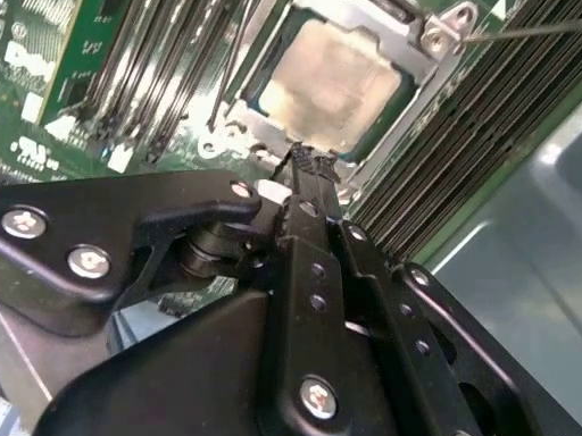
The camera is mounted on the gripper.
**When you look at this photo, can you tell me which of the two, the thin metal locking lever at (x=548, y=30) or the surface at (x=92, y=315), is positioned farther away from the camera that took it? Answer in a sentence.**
From the camera's viewpoint, the farther of the thin metal locking lever at (x=548, y=30) and the surface at (x=92, y=315) is the thin metal locking lever at (x=548, y=30).

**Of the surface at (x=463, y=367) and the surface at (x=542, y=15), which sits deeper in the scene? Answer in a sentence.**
Comparing the surface at (x=542, y=15) and the surface at (x=463, y=367), the more distant object is the surface at (x=542, y=15).

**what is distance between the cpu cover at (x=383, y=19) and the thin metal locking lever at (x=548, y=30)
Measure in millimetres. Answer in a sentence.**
A straight line from the cpu cover at (x=383, y=19) to the thin metal locking lever at (x=548, y=30) would be 62 millimeters long.

